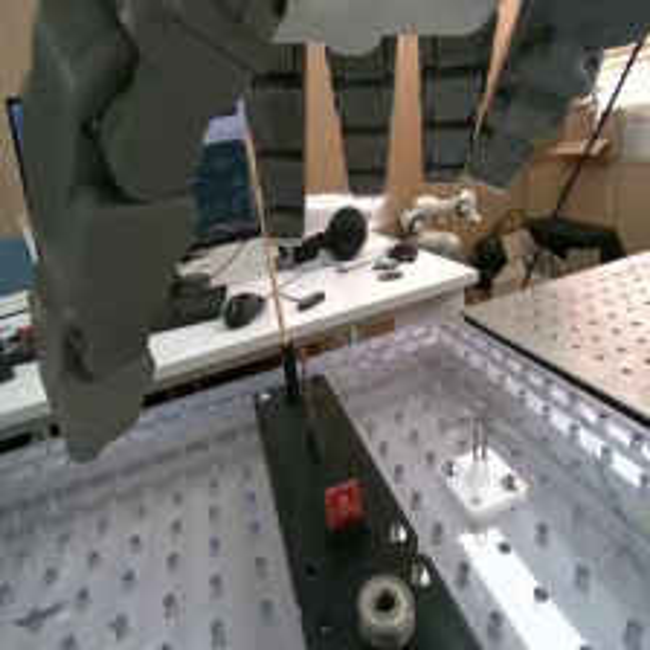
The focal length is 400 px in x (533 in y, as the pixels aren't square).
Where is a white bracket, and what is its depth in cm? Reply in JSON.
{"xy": [483, 488], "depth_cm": 23.4}
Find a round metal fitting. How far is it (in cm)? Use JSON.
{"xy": [387, 607], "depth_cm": 17.3}
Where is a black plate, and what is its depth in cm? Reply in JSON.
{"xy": [323, 451], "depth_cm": 28.5}
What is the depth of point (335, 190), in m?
2.661
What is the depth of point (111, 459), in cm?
33.4
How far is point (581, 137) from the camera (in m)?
2.623
